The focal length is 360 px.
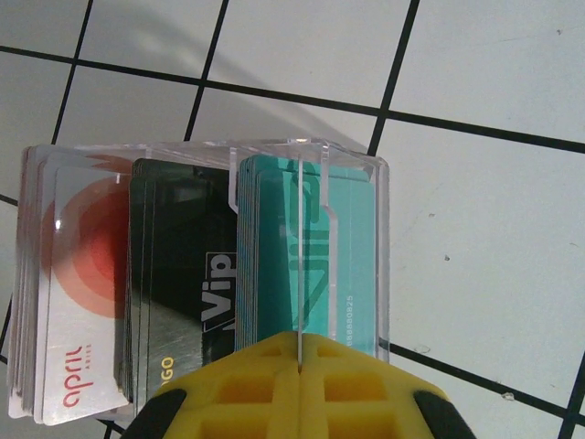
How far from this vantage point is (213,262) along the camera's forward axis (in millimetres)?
136

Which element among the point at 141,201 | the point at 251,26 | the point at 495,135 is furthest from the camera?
the point at 251,26

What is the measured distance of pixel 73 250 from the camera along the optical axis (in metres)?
0.122

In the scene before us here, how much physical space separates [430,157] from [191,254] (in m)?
0.108

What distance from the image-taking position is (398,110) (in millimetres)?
162

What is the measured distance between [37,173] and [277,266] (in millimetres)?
86

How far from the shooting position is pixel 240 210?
12.7cm

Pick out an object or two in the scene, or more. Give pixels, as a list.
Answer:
- clear card box (383, 257)

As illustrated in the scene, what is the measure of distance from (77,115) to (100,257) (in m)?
0.145

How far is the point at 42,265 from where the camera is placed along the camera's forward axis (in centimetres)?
11.6

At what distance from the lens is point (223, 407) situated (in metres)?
0.059

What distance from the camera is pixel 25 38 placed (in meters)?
0.247

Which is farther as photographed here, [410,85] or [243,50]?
[243,50]

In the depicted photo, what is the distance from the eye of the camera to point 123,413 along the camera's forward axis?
0.426ft

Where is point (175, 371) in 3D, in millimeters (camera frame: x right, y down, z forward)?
(-41, 53, 128)

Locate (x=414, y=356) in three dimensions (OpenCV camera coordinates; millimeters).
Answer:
(53, 58, 154)

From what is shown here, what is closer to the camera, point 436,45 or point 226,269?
point 226,269

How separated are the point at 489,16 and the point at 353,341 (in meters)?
0.148
